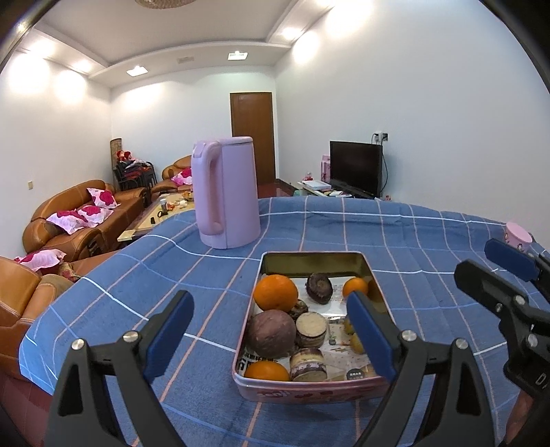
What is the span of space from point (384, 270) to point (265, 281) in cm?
22.7

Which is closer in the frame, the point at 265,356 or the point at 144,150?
the point at 265,356

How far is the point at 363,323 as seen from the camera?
3.41 inches

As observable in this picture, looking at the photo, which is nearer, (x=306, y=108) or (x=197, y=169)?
(x=197, y=169)

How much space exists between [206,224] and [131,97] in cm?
467.3

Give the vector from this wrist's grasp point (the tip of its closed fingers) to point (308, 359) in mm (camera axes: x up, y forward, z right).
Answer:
(-73, 27, 35)

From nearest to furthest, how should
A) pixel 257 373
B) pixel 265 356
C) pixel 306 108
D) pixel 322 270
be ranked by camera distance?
1. pixel 257 373
2. pixel 265 356
3. pixel 322 270
4. pixel 306 108

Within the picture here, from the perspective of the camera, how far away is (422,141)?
109.0 centimetres

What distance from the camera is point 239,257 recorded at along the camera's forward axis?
1.270ft

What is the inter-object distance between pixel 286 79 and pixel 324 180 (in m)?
2.333

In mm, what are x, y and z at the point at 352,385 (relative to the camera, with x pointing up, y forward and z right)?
(-116, 122, 64)

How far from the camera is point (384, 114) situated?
1375mm

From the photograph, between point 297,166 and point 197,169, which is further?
point 297,166

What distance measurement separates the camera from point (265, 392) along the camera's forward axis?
0.134 metres

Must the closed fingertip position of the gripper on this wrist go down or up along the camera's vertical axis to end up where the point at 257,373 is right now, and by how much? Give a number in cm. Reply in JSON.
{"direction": "down", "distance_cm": 8.0}

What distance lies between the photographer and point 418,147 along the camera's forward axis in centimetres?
115.0

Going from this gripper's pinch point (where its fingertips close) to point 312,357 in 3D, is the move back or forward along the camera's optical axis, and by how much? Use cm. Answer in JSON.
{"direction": "forward", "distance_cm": 2.8}

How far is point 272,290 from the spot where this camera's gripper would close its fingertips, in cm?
8.1

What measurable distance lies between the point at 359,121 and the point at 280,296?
2113 mm

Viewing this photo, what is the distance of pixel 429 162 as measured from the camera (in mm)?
1090

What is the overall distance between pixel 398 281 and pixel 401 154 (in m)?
1.526

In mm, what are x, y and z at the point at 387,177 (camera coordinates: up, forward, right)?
(499, 1555, 1021)

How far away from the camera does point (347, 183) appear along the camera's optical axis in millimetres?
1925

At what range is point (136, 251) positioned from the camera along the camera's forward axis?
0.348 metres

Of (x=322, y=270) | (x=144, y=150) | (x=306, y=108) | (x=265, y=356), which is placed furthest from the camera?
(x=144, y=150)

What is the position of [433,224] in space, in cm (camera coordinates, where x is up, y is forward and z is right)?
(2.5, 39.3, 39.9)

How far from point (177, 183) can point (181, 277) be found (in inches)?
127.60
